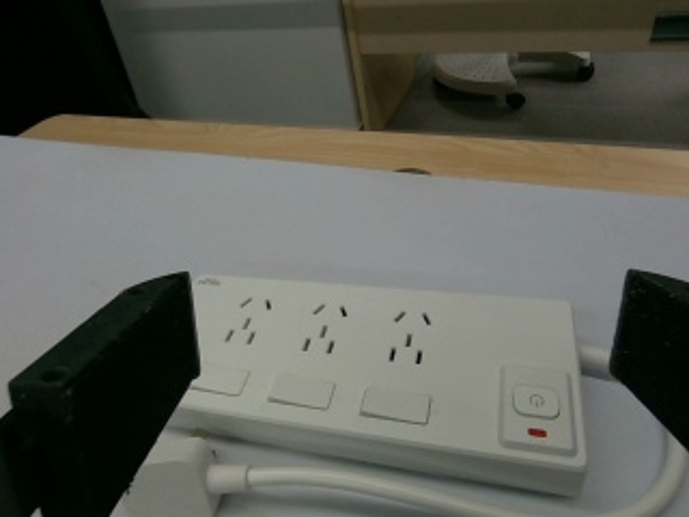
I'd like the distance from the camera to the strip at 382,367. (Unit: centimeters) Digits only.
21.8
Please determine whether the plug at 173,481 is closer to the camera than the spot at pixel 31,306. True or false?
true
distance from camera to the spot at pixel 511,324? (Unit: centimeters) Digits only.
22.3
